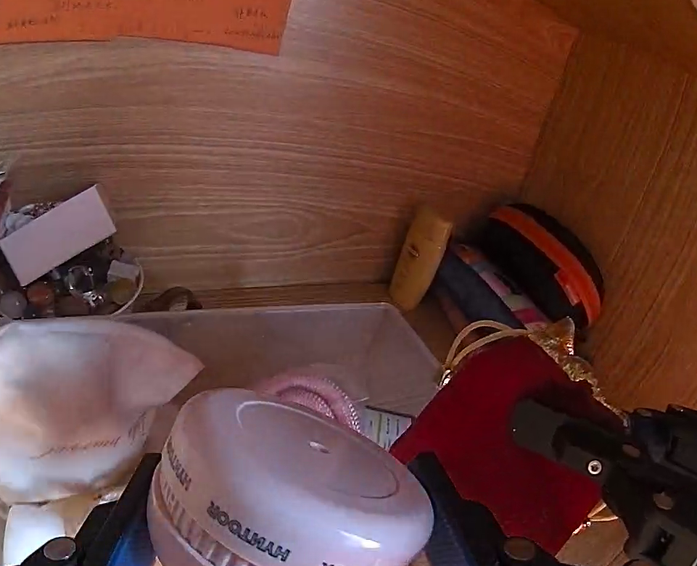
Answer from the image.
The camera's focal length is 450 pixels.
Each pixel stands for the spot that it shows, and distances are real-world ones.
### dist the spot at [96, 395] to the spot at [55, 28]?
Roughly 0.248 metres.

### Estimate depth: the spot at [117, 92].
Roughly 0.261 metres.

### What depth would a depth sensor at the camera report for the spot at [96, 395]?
Roughly 0.133 metres.

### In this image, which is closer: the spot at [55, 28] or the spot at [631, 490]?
The spot at [631, 490].

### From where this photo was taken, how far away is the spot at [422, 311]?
Roughly 0.462 metres.

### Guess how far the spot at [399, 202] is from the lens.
Roughly 0.439 metres.

